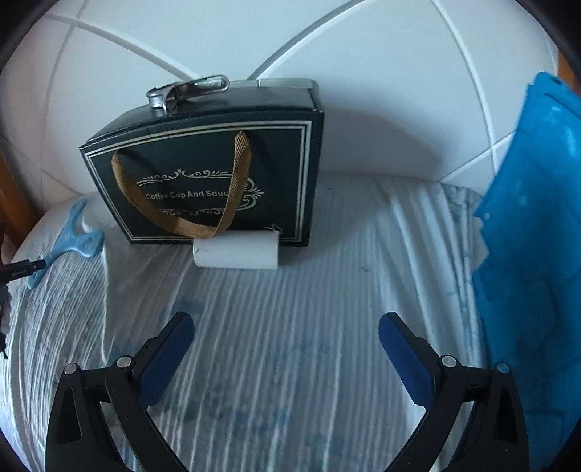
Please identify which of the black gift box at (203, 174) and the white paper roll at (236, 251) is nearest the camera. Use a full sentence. Of the black gift box at (203, 174) and the white paper roll at (236, 251), the shallower in depth is the black gift box.
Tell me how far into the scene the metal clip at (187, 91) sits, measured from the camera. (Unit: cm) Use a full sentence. In this image, the depth of the metal clip at (187, 91) is roughly 17.0 cm.
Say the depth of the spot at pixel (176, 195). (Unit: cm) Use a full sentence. Seen from the camera, the spot at pixel (176, 195) lies at a depth of 22.1 cm.
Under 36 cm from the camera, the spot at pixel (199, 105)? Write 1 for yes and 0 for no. 1
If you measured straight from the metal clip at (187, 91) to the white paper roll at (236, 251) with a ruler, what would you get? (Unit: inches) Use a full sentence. The distance of the metal clip at (187, 91) from the white paper roll at (236, 251) is about 7.3 in.
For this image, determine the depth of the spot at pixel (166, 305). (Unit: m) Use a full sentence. The distance from the camera to the spot at pixel (166, 305) is 0.238 m.
